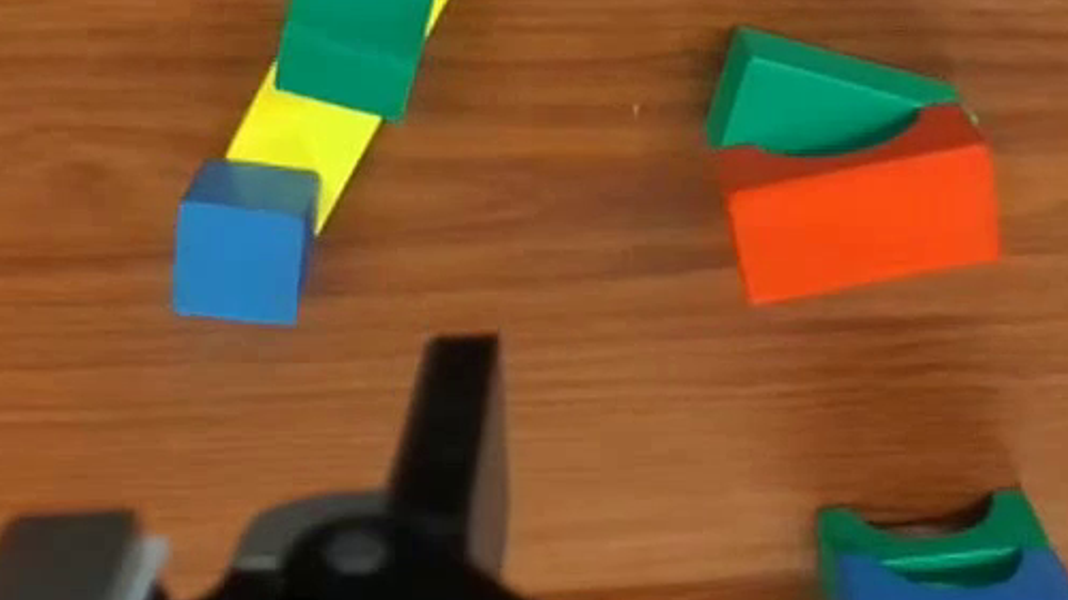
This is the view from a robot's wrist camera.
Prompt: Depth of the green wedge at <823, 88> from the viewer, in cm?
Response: ~38.4cm

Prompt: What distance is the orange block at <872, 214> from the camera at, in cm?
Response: ~37.5cm

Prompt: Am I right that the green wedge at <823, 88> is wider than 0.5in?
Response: Yes

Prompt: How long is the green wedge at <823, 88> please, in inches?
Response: ~1.8in

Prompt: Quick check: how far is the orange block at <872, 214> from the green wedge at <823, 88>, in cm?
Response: ~3.4cm

